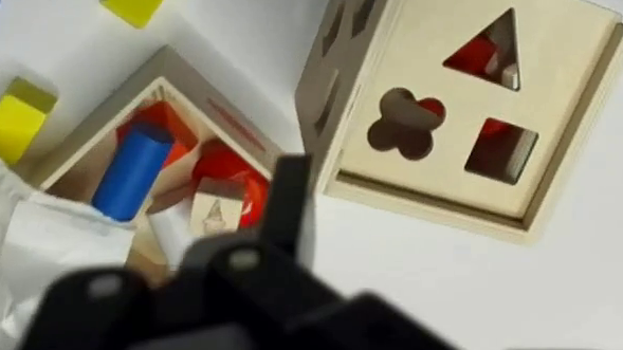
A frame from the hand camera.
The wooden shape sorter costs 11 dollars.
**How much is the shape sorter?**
11 dollars

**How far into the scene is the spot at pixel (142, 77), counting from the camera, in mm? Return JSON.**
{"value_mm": 496}

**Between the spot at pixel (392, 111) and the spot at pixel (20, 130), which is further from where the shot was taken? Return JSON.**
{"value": "spot at pixel (20, 130)"}

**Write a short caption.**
A robot gripper hovers near a wooden box of colourful blocks and a shape sorter on a white surface.

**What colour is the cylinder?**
Blue

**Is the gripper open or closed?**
It's hard to tell from this view

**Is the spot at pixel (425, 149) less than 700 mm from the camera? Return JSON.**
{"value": true}

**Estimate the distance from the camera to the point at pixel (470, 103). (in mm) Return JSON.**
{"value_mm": 412}

